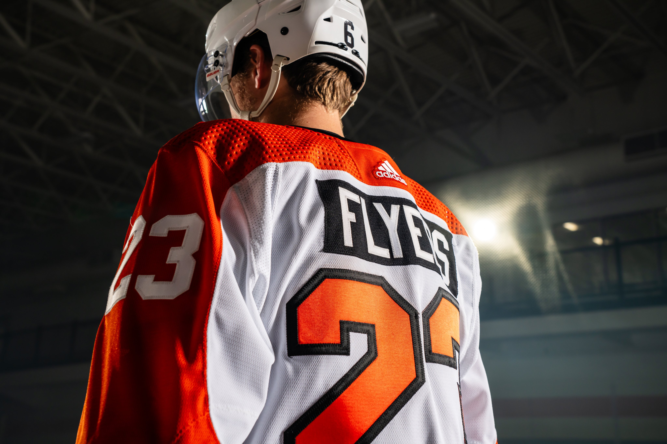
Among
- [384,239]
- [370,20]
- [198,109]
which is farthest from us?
[370,20]

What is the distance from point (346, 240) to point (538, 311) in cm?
691

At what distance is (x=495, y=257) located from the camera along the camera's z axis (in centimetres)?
752

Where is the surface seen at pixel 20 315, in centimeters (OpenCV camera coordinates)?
(-664, 198, 1170)

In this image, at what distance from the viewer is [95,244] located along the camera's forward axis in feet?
35.3

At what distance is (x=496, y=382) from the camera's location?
23.1 feet

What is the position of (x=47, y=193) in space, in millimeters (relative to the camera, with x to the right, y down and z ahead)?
(-5310, -535, 10234)

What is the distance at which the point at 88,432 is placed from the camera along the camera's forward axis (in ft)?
1.72

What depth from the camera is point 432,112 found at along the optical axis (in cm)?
773

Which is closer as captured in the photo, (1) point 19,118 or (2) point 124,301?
(2) point 124,301

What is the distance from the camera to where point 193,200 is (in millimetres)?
619

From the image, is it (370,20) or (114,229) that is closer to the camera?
(370,20)

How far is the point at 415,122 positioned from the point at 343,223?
7.06m

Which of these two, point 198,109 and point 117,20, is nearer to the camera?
point 198,109

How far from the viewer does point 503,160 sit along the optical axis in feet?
25.1

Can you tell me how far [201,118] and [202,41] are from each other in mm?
5418

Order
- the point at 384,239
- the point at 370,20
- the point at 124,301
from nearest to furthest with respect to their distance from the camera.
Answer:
the point at 124,301
the point at 384,239
the point at 370,20

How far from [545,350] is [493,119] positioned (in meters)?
3.18

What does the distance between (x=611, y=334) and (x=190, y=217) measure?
6937 mm

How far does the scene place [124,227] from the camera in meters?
10.7

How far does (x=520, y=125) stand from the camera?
24.6 feet

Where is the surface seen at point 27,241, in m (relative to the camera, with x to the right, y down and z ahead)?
(-6.58, 0.42, 11.86)

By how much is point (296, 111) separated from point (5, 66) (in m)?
7.04
